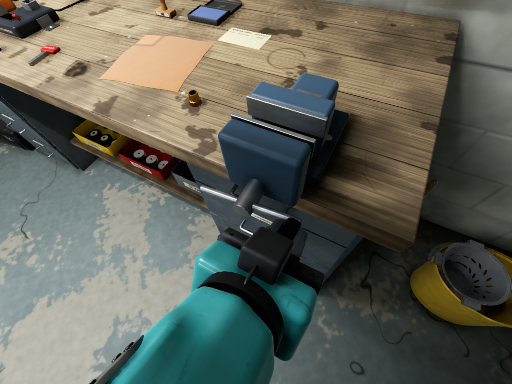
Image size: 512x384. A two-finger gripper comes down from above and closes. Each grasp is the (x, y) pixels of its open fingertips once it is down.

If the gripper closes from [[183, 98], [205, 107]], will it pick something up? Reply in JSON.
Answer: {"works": true}

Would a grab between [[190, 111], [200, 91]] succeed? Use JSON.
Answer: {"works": true}

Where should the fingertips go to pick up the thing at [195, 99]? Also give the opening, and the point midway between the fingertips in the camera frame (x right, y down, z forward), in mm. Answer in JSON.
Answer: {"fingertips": [[184, 104], [206, 98]], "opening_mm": 46, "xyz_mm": [-129, -192, 510]}

